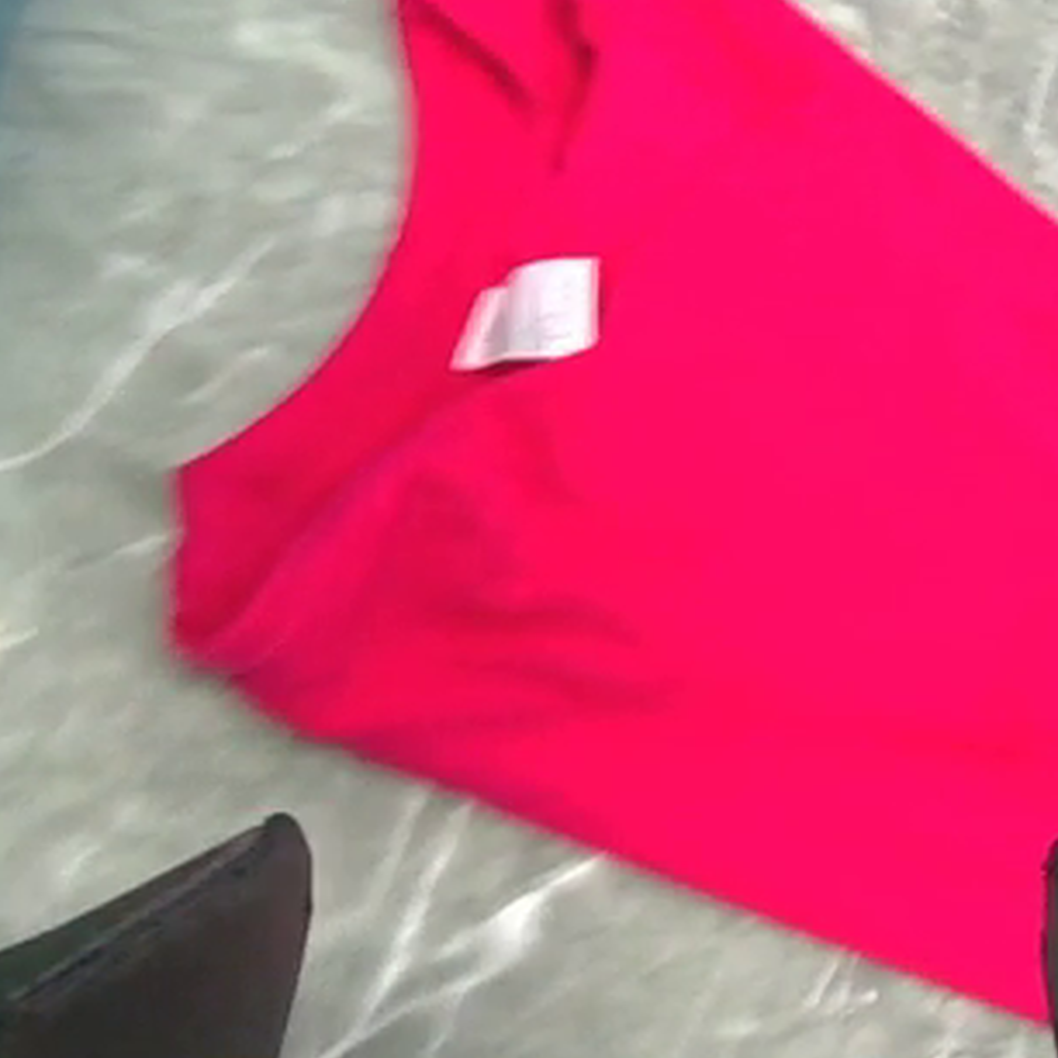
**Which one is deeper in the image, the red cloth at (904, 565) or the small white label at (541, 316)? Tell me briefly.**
Probably the red cloth.

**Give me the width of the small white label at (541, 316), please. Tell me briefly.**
Best guess: 3.3 centimeters.

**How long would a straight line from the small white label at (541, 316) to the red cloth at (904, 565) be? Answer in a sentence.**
My estimate is 13.9 centimeters.

